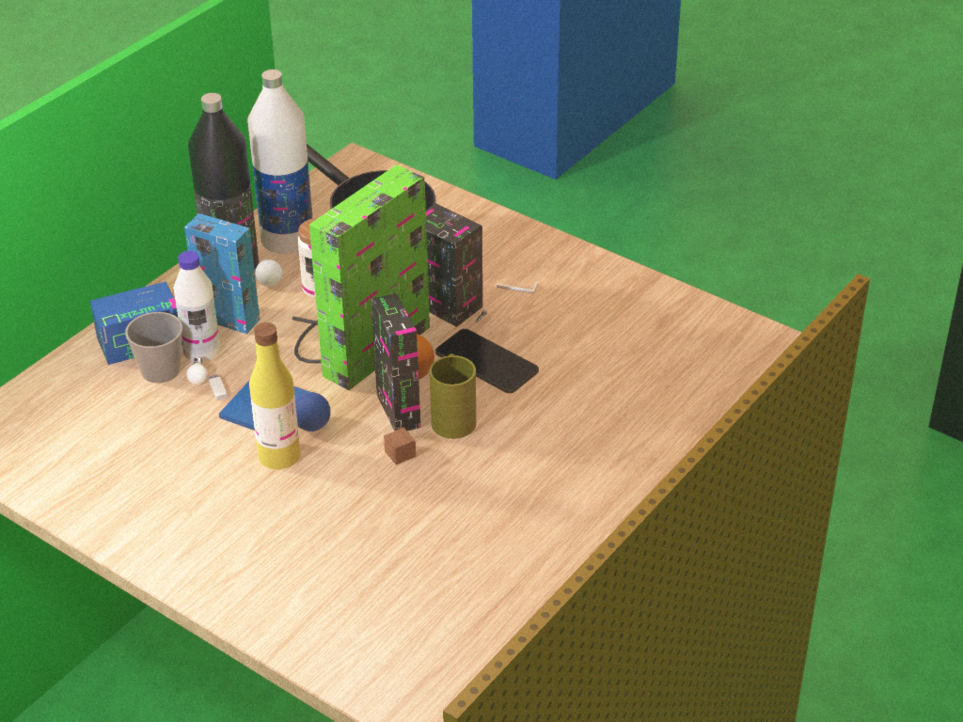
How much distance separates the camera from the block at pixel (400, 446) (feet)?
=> 8.2 ft.
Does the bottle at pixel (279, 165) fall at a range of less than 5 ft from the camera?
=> No.
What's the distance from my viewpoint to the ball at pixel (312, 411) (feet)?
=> 8.3 ft.
